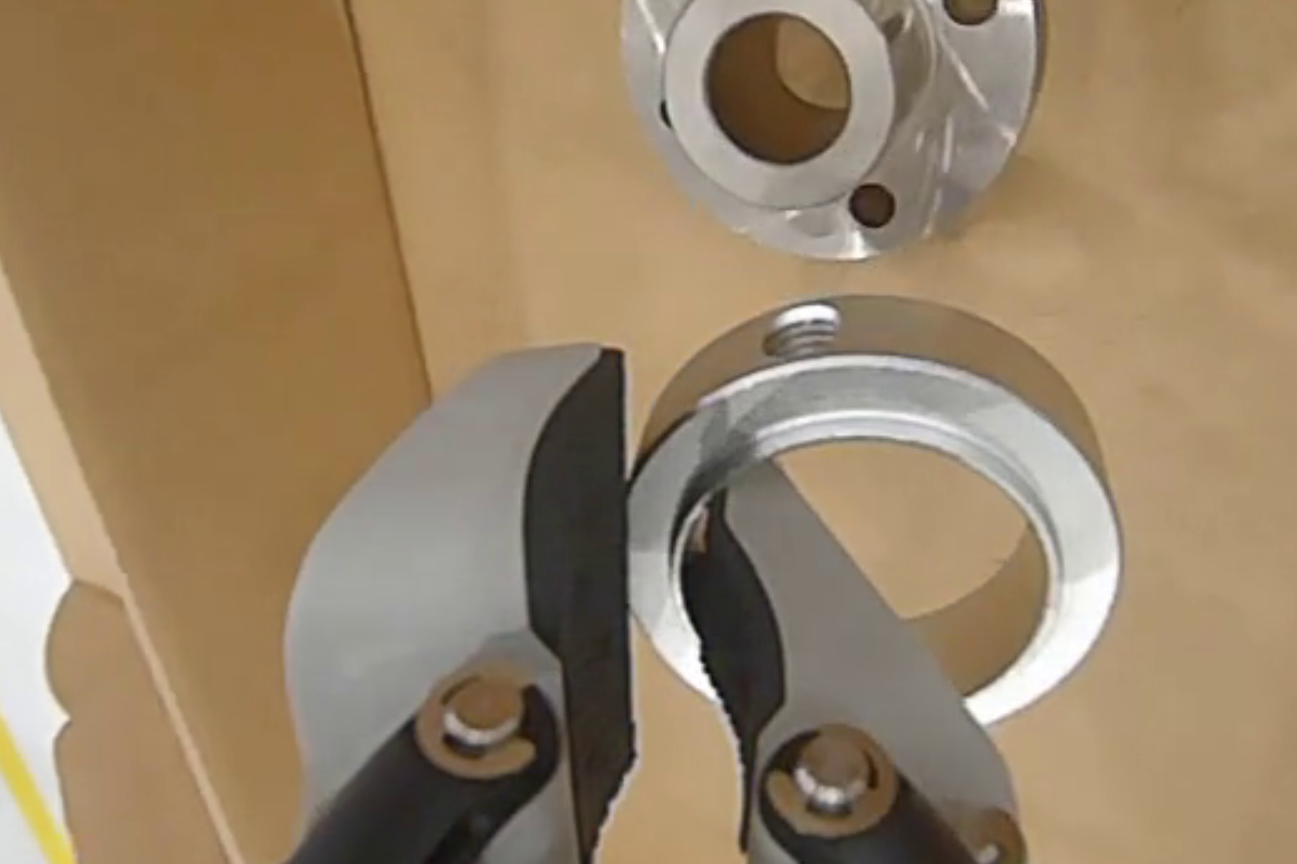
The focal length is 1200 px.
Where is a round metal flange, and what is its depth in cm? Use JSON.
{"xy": [835, 8], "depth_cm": 13.5}
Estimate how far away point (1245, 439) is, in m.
0.16
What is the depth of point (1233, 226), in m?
0.15
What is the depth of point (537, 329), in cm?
20.7
